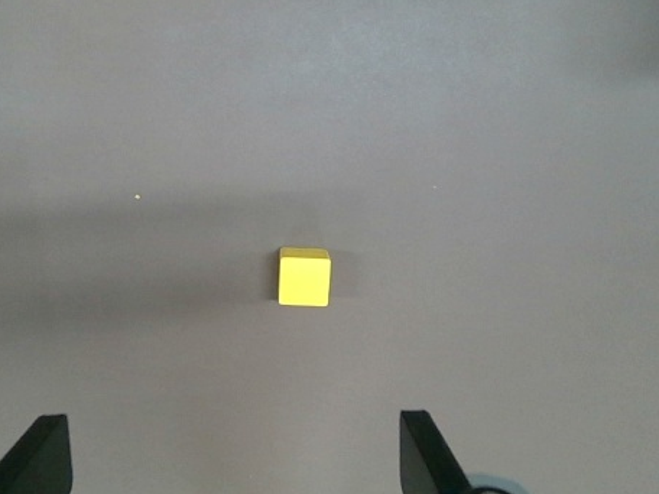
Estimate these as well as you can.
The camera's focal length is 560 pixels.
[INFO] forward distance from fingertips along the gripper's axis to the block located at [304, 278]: 0.382 meters.
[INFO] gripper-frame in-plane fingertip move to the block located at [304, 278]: Right: 0.045 meters, down: 0.043 meters.
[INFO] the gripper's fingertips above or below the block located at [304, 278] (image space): Below.
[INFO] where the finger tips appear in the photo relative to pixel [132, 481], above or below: Above.
